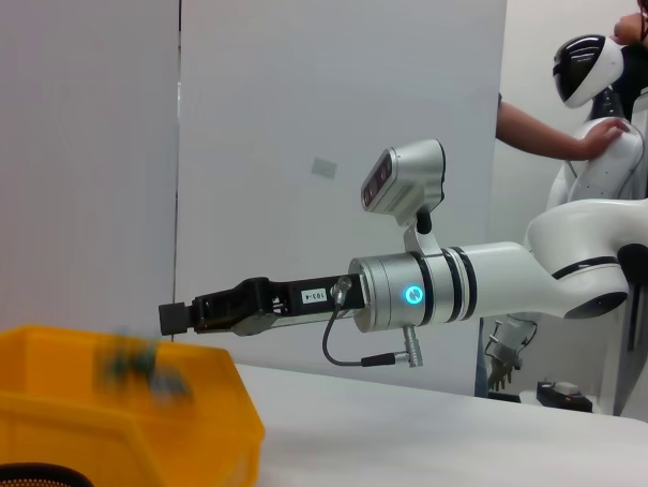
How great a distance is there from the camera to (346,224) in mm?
825

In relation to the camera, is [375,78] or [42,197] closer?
[42,197]

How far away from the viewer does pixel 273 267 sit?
0.85 metres

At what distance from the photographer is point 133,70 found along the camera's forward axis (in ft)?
2.40

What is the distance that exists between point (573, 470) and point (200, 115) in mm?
584

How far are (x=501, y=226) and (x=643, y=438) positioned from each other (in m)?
1.82

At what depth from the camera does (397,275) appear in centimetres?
52.3

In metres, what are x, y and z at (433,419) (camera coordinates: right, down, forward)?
(0.117, 0.189, 0.707)

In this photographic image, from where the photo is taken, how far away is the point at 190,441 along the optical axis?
1.674 ft

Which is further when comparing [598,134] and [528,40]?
[528,40]

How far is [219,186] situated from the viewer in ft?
2.77

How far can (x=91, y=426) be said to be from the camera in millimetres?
387

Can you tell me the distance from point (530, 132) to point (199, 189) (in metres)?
1.15

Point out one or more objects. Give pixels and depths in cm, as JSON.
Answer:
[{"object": "bin", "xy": [39, 411], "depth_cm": 39.7}]

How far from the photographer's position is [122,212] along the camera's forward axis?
734 mm

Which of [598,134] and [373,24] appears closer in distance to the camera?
[373,24]

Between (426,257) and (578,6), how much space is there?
230.4 centimetres

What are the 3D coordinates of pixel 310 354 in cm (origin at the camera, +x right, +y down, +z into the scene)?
(-1.8, 14.6, 86.0)
